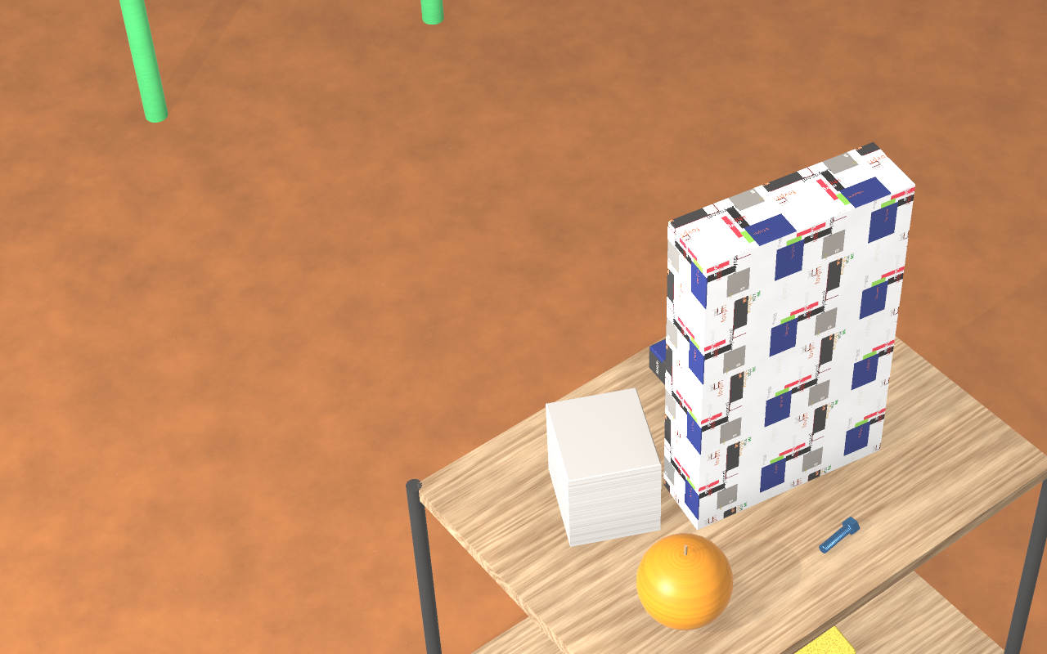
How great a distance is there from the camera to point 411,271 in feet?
7.537

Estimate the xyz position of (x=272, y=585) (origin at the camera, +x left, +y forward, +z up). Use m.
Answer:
(0.246, 1.997, -0.254)

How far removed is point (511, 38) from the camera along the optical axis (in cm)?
258.7

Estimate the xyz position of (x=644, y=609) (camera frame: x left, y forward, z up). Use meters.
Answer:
(-0.096, 1.603, -0.222)

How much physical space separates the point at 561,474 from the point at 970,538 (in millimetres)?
568

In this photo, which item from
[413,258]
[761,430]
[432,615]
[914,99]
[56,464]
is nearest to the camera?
[761,430]

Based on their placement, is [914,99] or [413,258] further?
[914,99]

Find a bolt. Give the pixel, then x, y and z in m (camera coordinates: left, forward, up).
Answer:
(840, 534), at (-0.255, 1.635, -0.167)

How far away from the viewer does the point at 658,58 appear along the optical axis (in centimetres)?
254.6

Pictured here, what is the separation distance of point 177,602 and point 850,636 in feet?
2.129

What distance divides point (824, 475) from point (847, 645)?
0.248 meters

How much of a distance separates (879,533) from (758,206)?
325 millimetres

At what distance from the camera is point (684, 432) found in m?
1.601

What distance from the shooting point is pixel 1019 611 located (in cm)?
183.0

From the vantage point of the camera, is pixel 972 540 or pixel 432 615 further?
pixel 972 540

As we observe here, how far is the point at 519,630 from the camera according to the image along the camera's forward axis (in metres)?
1.931

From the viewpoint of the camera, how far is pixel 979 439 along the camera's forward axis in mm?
1711

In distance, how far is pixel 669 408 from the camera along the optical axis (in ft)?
5.287
